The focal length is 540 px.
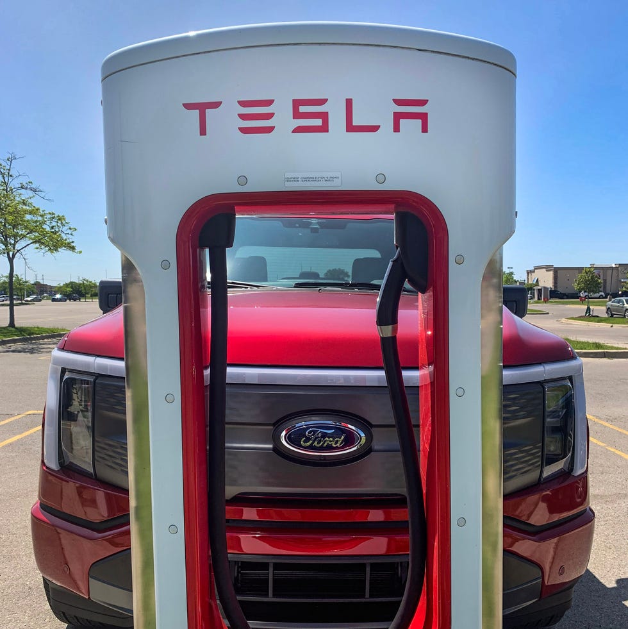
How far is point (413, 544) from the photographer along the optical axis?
1479 millimetres

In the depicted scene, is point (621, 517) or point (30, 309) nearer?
point (621, 517)

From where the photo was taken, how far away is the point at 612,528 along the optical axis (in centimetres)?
341

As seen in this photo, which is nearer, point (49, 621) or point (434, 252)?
point (434, 252)

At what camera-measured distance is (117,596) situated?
5.60 feet

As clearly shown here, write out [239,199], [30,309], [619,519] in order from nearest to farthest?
1. [239,199]
2. [619,519]
3. [30,309]

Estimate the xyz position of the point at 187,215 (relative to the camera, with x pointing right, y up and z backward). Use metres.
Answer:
(-0.30, 0.24, -1.30)

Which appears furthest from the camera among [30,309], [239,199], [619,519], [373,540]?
[30,309]

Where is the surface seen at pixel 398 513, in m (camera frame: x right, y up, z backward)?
(0.26, -0.61, -1.67)

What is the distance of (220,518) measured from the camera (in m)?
1.46

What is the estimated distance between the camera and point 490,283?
1326 mm

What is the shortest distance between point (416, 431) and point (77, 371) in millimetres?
1144

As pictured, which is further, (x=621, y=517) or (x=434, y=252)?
(x=621, y=517)

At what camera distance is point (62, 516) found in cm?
183

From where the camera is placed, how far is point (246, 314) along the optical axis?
1.86 m

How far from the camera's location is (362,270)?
8.91 feet

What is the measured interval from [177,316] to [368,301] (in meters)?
0.97

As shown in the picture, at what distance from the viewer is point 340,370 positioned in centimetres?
166

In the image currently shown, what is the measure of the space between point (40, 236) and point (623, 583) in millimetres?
18658

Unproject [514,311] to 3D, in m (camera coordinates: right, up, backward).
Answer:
(0.91, 0.01, -2.47)

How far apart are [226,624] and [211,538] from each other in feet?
1.10

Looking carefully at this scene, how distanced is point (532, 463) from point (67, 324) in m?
24.5

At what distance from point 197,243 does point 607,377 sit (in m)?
9.47
